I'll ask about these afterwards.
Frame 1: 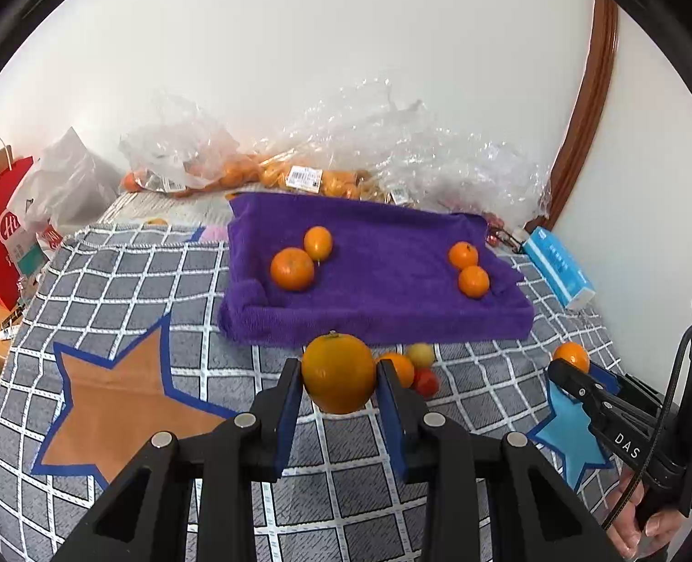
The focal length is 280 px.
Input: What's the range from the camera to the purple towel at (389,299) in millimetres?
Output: 292
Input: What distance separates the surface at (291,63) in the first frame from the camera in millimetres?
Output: 375
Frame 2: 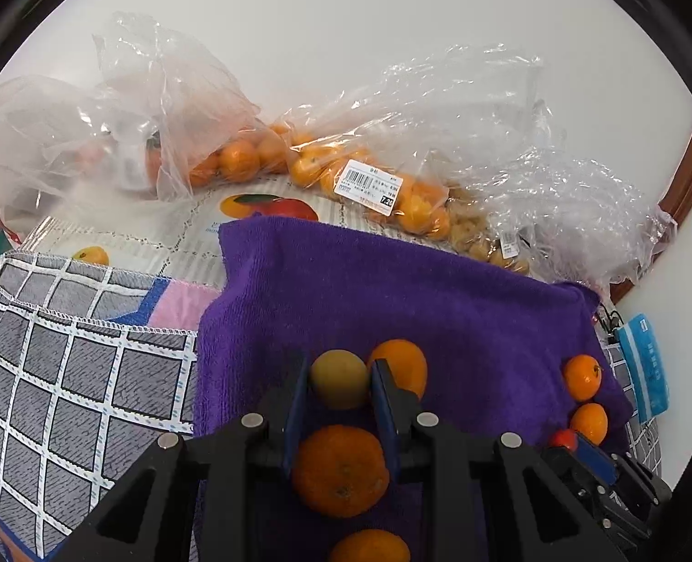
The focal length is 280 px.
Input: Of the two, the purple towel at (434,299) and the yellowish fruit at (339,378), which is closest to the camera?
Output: yellowish fruit
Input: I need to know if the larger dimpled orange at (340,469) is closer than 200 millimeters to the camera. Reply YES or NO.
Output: YES.
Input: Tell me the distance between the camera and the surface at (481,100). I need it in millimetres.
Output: 216
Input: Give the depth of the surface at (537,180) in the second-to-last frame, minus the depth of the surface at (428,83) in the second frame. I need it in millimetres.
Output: 285
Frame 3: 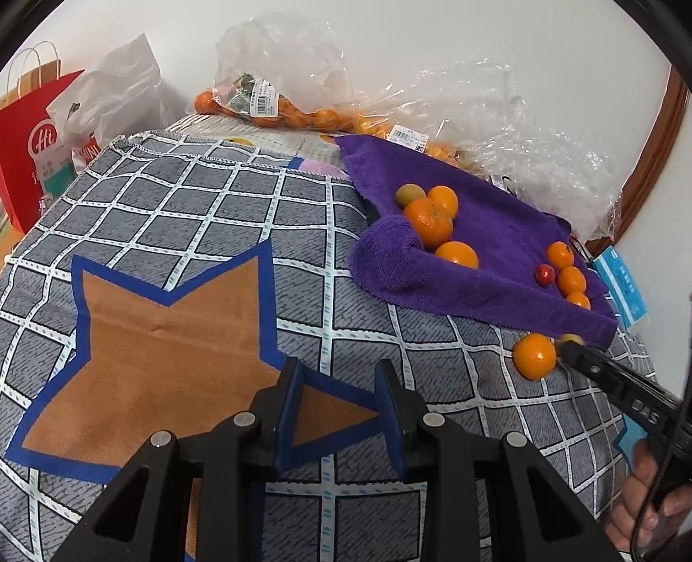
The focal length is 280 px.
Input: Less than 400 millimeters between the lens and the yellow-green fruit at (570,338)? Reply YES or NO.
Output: YES.
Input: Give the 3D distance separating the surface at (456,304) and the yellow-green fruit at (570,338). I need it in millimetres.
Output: 111
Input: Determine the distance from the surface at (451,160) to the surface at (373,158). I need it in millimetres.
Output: 213
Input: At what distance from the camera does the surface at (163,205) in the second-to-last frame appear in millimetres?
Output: 194
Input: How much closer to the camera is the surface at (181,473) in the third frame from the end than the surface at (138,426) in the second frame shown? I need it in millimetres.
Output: 39
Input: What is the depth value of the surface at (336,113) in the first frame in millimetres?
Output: 399
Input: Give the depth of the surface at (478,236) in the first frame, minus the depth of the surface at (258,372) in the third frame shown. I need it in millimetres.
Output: 285
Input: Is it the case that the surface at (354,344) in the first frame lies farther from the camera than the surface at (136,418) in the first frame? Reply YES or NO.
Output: NO.
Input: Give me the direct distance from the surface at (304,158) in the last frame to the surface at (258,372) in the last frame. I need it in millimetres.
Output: 236
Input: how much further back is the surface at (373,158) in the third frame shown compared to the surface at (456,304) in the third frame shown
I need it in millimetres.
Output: 67
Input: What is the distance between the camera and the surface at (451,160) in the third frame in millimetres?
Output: 380
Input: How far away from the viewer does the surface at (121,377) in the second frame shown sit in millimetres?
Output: 105
